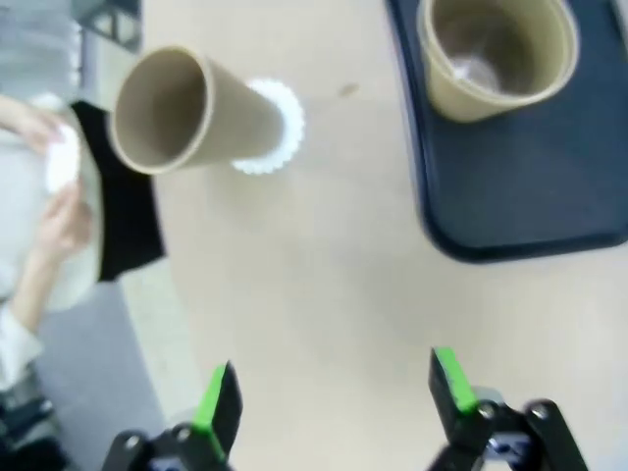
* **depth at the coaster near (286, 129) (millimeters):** 342
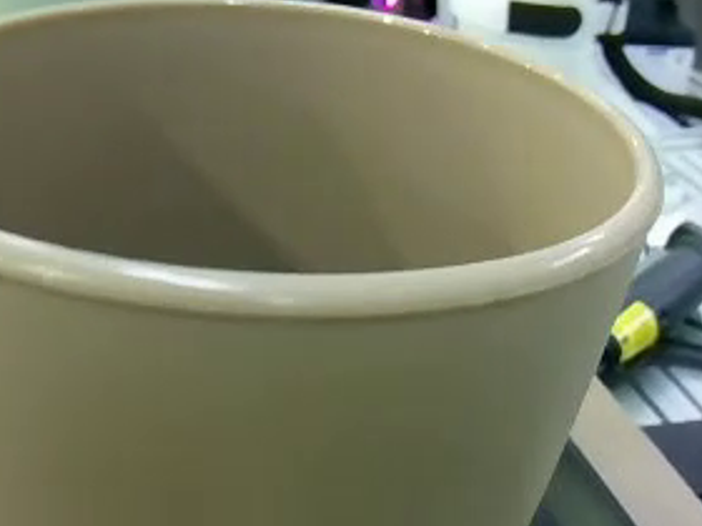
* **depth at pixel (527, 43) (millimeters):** 659
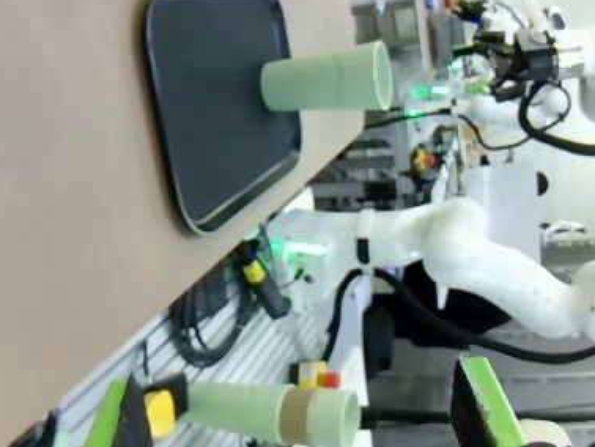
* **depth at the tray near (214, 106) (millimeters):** 633
